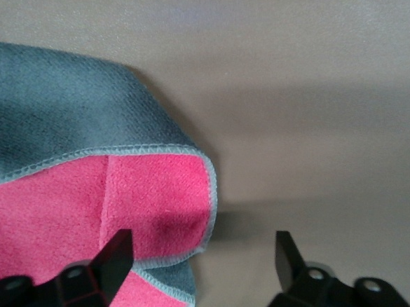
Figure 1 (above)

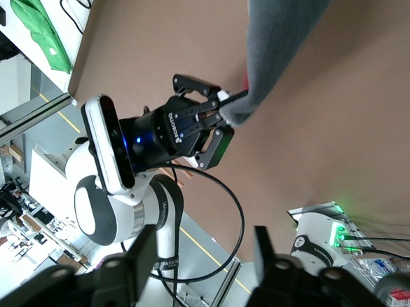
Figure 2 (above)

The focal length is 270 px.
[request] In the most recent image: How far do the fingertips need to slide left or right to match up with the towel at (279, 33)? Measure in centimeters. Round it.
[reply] 7 to the right
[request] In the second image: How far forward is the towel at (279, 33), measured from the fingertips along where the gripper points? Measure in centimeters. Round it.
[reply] 15
